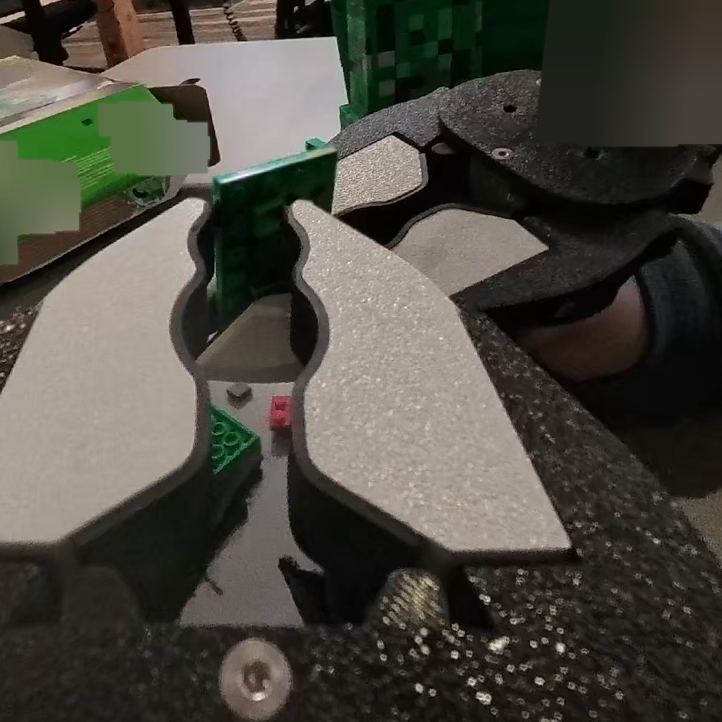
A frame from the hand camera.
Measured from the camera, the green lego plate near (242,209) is 5.3 in away.
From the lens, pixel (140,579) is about 2.9 in away.
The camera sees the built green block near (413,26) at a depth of 12.4 in.
